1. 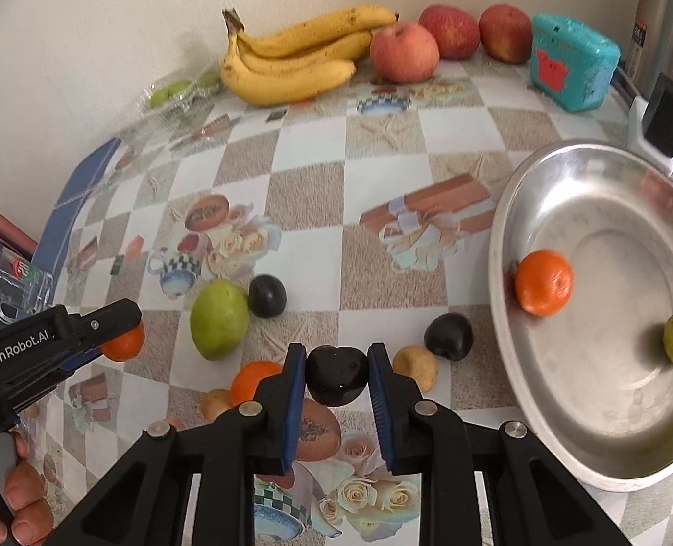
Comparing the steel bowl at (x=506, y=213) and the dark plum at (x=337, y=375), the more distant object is the steel bowl.
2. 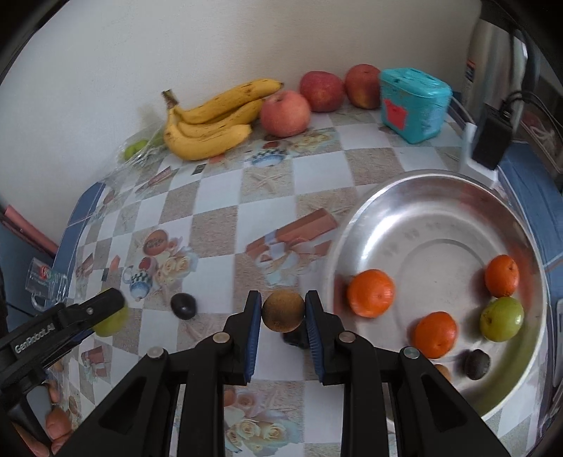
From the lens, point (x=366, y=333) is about 15.1 centimeters away.
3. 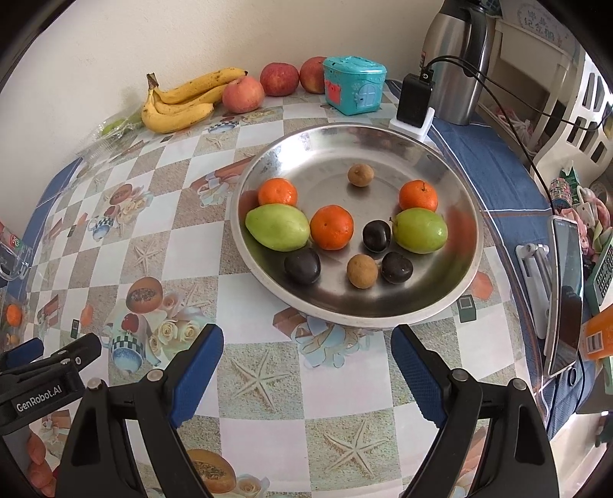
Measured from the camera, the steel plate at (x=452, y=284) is 15.5 centimeters away.
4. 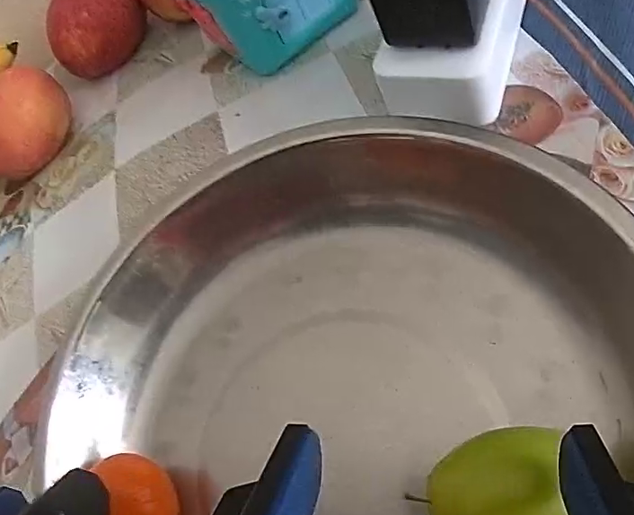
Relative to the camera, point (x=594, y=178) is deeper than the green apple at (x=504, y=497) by 6.4 centimeters.
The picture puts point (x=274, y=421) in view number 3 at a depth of 14.3 centimeters.
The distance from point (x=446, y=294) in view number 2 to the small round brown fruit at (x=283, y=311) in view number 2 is 14.8 centimeters.
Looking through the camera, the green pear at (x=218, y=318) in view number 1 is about 16.9 centimeters away.
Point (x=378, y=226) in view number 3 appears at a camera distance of 18.5 centimeters.
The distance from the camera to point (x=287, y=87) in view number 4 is 26.8 centimeters.
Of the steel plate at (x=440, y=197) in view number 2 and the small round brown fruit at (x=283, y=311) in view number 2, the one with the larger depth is the steel plate.
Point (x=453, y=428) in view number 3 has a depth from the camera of 4.4 centimeters.
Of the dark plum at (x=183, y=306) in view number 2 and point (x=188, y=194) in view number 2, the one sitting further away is point (x=188, y=194) in view number 2.
